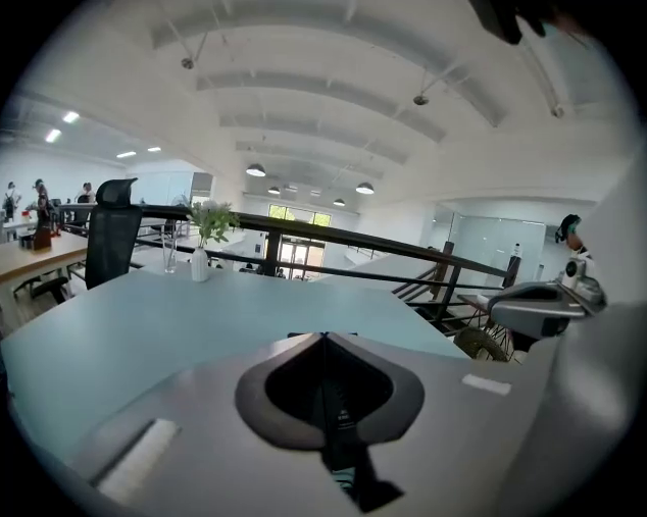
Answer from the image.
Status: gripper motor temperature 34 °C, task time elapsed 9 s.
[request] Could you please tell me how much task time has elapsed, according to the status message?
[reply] 9 s
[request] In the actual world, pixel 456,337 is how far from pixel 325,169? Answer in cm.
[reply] about 596 cm
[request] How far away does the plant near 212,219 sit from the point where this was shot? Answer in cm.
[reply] about 47 cm
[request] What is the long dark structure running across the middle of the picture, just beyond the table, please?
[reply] A metal railing
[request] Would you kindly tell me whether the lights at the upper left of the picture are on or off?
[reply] The lights at the upper left are on.
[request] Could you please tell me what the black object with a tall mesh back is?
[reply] An office chair
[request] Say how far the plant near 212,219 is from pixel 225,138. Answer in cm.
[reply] about 531 cm
